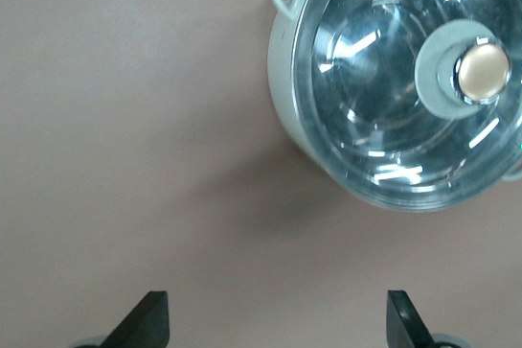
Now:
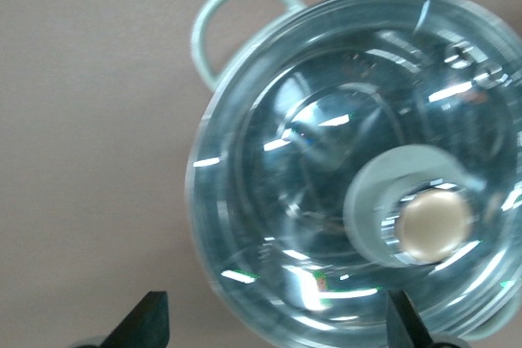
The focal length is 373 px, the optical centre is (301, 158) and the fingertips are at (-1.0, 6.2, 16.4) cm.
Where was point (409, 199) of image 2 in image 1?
[462, 59]
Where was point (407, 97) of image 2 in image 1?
out of view
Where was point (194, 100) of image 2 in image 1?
[248, 46]
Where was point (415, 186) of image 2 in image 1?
[464, 48]
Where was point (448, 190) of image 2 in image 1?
[490, 43]
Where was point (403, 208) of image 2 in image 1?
[459, 66]
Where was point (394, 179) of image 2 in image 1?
[446, 49]
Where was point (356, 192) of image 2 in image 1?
[418, 67]
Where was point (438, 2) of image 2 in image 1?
out of view
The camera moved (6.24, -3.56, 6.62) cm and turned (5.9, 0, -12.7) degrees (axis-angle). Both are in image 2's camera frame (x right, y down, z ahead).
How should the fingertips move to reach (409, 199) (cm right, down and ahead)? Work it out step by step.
Match in image 1: (462, 59)
Lens distortion: small
With the camera's turn undone = (462, 59) rotated by (-5.9, 0, 12.7) degrees = (473, 136)
Disparity in x = 473 - 409 = 64 px
Pixels from centre = 473 - 301 = 172 px
Depth = (focal length * move right - pixels from centre * move ahead) / disparity = (373 * 6.24 - 172 * 6.62) / 64 = (2327.52 - 1138.64) / 64 = 1188.88 / 64 = 18.6 cm
Right of the camera = (x - centre x) * depth / focal length = (409 - 301) * 18.6 / 373 = 5.4 cm
Down from the camera = (y - centre y) * depth / focal length = (199 - 158) * 18.6 / 373 = 2.0 cm
From the fingertips = (right, down, depth) - fingertips = (5.4, 2.0, 18.6) - (-1.0, 6.2, 16.4) = (6.4, -4.2, 2.2) cm
Between the fingers? no
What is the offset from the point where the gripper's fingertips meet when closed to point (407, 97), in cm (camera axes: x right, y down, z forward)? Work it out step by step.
Match in image 1: out of view, so can't triangulate
Depth ~ 28.2 cm
Right of the camera = (x - centre x) * depth / focal length = (407 - 301) * 28.2 / 373 = 8.0 cm
Down from the camera = (y - centre y) * depth / focal length = (97 - 158) * 28.2 / 373 = -4.6 cm
From the fingertips = (right, down, depth) - fingertips = (8.0, -4.6, 28.2) - (-1.0, 6.2, 16.4) = (9.0, -10.8, 11.8) cm
Between the fingers? no
